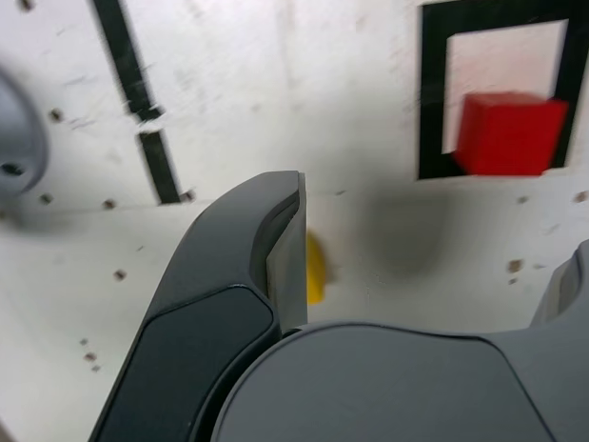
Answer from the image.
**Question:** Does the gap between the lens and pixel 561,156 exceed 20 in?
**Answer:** Nope.

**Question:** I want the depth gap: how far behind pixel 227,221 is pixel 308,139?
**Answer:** Approx. 5.9 in.

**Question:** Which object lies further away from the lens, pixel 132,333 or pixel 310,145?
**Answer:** Pixel 132,333.

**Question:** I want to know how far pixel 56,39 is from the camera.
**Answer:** Approx. 9.1 in.

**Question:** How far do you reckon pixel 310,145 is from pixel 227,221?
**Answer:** Approx. 6.4 in.

